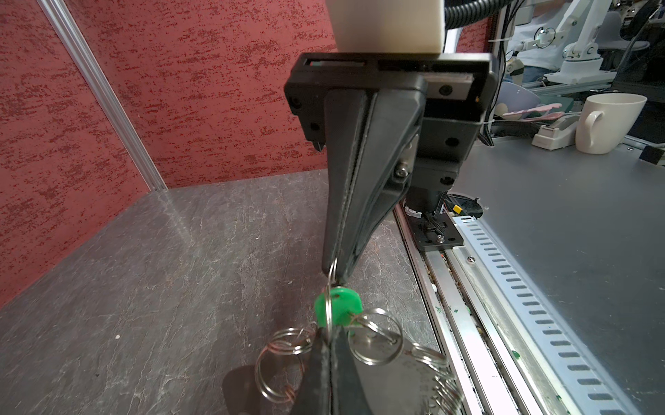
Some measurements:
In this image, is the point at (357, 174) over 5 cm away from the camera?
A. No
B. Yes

B

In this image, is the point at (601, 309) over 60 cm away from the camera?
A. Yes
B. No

B

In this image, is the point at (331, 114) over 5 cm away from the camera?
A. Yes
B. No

A

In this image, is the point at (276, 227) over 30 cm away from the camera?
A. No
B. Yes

B

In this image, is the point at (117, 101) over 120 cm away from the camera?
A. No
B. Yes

A

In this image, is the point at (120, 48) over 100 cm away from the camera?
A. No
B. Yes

A

